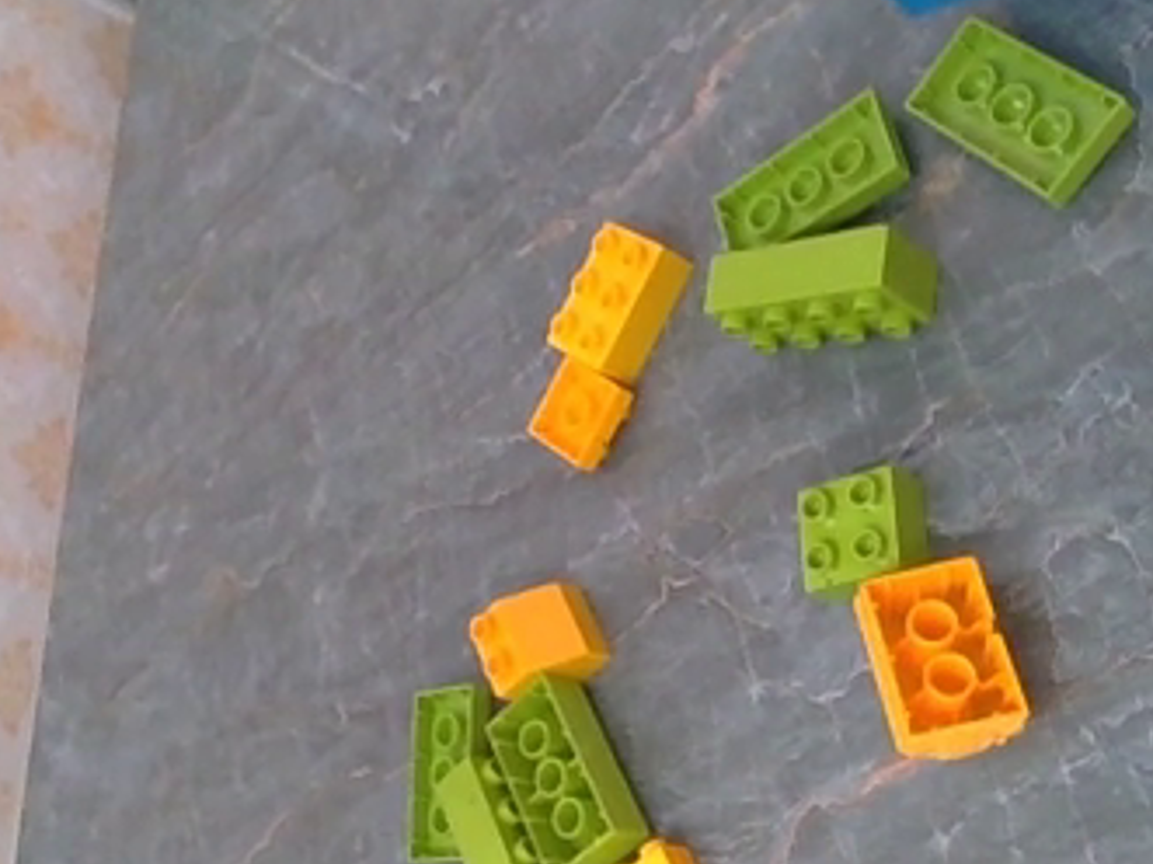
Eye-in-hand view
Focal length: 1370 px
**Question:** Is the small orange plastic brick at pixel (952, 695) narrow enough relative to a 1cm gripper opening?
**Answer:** no

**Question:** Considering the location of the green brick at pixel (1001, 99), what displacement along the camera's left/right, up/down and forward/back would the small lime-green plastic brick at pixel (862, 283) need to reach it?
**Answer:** 4.1cm to the right, 5.5cm up and 0.2cm forward

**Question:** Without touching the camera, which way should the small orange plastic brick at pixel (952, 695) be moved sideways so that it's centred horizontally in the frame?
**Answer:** left

